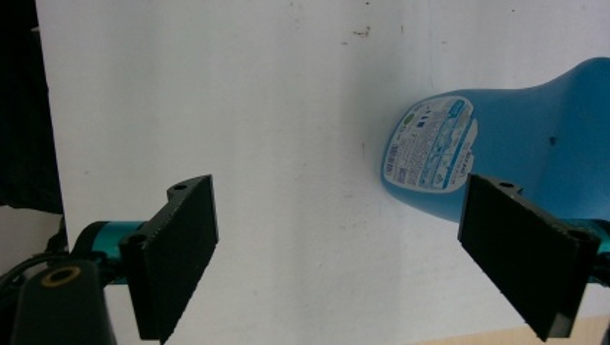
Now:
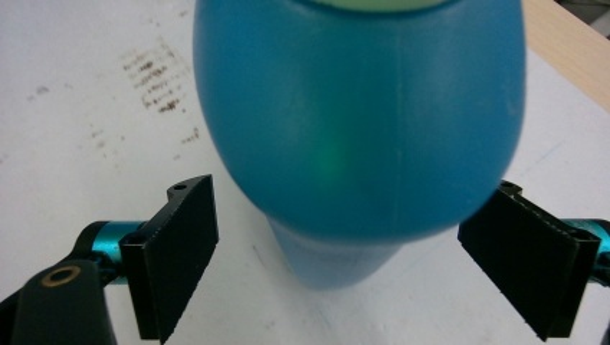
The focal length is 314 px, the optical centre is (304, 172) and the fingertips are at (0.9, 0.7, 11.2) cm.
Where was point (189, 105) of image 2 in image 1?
[373, 1]
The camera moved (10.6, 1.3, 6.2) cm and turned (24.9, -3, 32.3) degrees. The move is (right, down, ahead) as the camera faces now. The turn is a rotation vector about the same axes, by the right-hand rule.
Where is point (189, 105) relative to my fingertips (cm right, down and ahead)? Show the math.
In image 1: (373, 1)
Lens distortion: small
With the camera's turn undone = (373, 1) rotated by (-24.9, 3, -32.3) degrees = (325, 133)
Parallax in x = 325 - 189 = 136 px
Pixels from centre = 325 - 304 = 21 px
Depth = (focal length · move right - pixels from centre · move ahead) / parallax = (314 · 10.6 - 21 · 6.2) / 136 = (3328.4 - 130.2) / 136 = 3198.2 / 136 = 23.5 cm
Right of the camera = (x - centre x) · depth / focal length = (189 - 304) · 23.5 / 314 = -8.6 cm
Down from the camera = (y - centre y) · depth / focal length = (105 - 172) · 23.5 / 314 = -5.0 cm
From the fingertips = (right, down, depth) - fingertips = (-8.6, -5.0, 23.5) - (0.9, 0.7, 11.2) = (-9.5, -5.7, 12.3) cm
Between the fingers? no
